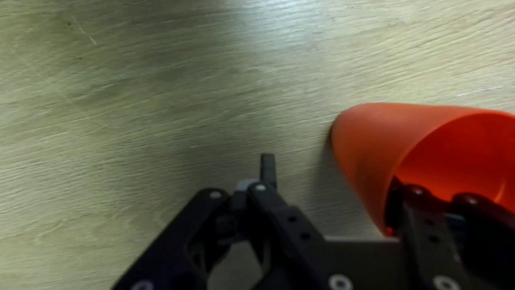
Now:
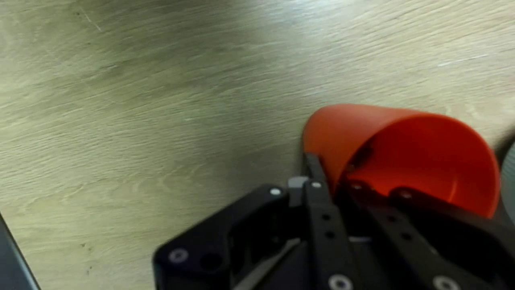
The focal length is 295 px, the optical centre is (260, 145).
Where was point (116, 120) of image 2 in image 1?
[107, 146]
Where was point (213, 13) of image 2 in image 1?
[227, 32]
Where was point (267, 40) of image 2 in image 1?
[285, 63]
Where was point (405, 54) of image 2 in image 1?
[425, 83]
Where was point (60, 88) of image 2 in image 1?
[40, 109]
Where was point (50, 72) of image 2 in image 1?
[29, 89]
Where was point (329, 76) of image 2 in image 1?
[349, 103]
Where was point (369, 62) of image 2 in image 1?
[390, 90]
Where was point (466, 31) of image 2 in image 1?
[483, 62]
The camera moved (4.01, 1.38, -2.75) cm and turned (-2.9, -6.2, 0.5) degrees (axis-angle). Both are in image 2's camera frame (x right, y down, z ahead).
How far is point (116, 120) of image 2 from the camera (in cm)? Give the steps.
Match in image 1: (107, 146)
Lens distortion: small
With the camera's turn undone = (107, 146) rotated by (2.9, 6.2, -0.5) degrees = (145, 132)
Parallax in x = 145 - 116 = 29 px
Pixels from centre = 145 - 260 = -115 px
Depth = (focal length * move right - pixels from centre * move ahead) / parallax = (295 * 4.01 - (-115) * (-2.75)) / 29 = (1182.95 - 316.25) / 29 = 866.7 / 29 = 29.9 cm
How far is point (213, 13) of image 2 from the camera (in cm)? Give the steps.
Match in image 1: (227, 32)
Lens distortion: small
With the camera's turn undone = (227, 32) rotated by (2.9, 6.2, -0.5) degrees = (258, 15)
Parallax in x = 258 - 213 = 45 px
Pixels from centre = 258 - 260 = -2 px
Depth = (focal length * move right - pixels from centre * move ahead) / parallax = (295 * 4.01 - (-2) * (-2.75)) / 45 = (1182.95 - 5.5) / 45 = 1177.45 / 45 = 26.2 cm
